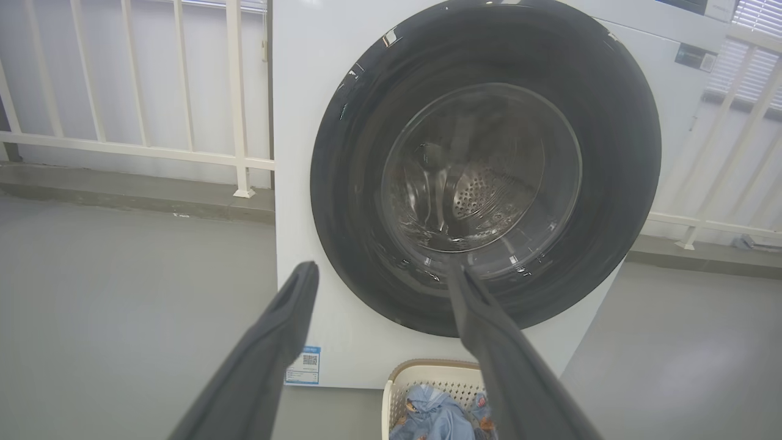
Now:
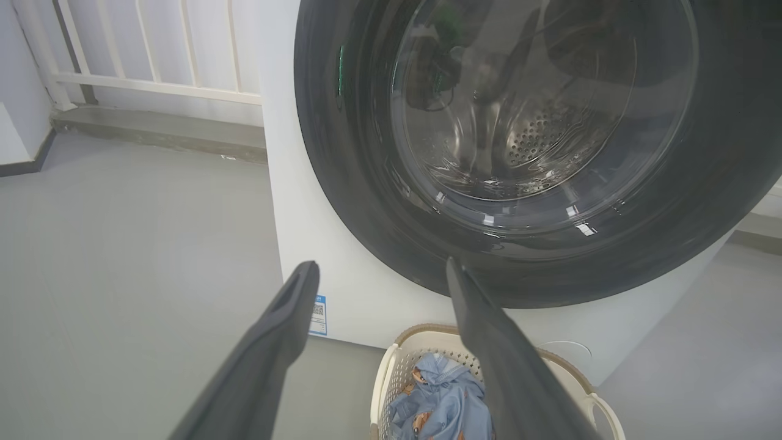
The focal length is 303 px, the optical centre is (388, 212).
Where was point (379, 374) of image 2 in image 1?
[384, 407]
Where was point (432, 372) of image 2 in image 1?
[421, 401]
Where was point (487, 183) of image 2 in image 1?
[452, 240]
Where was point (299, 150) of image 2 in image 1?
[307, 224]
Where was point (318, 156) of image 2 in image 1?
[328, 230]
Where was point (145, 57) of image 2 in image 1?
[89, 117]
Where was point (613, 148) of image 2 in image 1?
[536, 212]
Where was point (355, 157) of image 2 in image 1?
[357, 229]
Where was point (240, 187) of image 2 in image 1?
[199, 247]
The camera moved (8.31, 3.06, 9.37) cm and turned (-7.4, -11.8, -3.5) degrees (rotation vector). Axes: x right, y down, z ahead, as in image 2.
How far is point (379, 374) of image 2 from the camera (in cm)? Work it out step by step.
In image 1: (384, 407)
Lens distortion: small
With the camera's turn undone = (384, 407) rotated by (7.4, 11.8, 3.5) degrees = (435, 359)
Disparity in x = 435 - 379 = 56 px
Pixels from centre = 435 - 388 = 47 px
Depth = (focal length × move right - pixels from centre × move ahead) / disparity = (303 × 8.31 - 47 × 9.37) / 56 = (2517.93 - 440.39) / 56 = 2077.54 / 56 = 37.1 cm
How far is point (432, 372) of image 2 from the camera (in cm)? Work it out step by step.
In image 1: (421, 401)
Lens distortion: small
With the camera's turn undone = (421, 401) rotated by (7.4, 11.8, 3.5) degrees = (472, 360)
Disparity in x = 472 - 432 = 40 px
Pixels from centre = 472 - 388 = 84 px
Depth = (focal length × move right - pixels from centre × move ahead) / disparity = (303 × 8.31 - 84 × 9.37) / 40 = (2517.93 - 787.08) / 40 = 1730.85 / 40 = 43.3 cm
